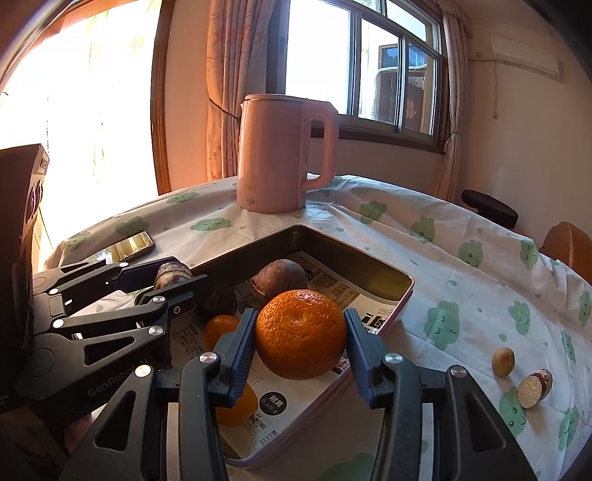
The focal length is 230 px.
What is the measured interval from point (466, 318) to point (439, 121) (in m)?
2.277

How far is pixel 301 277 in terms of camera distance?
0.194 meters

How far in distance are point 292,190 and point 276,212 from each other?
0.163ft

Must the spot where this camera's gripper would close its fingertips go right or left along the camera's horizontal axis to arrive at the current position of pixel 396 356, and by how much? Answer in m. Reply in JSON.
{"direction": "right", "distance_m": 0.035}

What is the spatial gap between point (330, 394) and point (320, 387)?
47 mm

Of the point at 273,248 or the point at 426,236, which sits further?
the point at 426,236

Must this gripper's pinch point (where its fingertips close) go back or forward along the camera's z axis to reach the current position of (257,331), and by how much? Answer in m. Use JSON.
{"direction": "back", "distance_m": 0.028}

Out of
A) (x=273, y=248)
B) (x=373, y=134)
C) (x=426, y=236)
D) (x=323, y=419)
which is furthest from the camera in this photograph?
(x=373, y=134)

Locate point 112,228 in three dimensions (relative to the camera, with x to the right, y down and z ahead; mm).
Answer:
(-323, -46, 295)

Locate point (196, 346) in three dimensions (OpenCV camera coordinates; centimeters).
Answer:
(-8.6, 7.7, 16.7)

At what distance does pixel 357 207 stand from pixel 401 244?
11.3 cm

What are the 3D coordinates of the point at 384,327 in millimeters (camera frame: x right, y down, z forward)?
(59, 50, 144)

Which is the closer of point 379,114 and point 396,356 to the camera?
point 396,356

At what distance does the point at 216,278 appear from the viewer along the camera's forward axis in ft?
0.686

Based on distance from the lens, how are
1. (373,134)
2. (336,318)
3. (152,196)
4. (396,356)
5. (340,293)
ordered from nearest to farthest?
1. (396,356)
2. (336,318)
3. (340,293)
4. (152,196)
5. (373,134)

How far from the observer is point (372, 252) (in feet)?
0.997

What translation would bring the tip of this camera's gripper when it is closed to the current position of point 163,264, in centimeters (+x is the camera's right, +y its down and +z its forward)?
(-10.1, -2.9, 1.8)

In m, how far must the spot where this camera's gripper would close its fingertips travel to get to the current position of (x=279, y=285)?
0.059

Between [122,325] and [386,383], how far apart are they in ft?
0.386

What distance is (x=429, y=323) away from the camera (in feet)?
0.642

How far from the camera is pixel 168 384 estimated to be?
6.3 centimetres

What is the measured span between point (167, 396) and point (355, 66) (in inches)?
65.00

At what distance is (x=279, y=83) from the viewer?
90.7 centimetres

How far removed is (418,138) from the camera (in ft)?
5.301

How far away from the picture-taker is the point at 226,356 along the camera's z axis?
0.256ft

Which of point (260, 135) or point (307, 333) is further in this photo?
point (260, 135)

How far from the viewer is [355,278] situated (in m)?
0.240
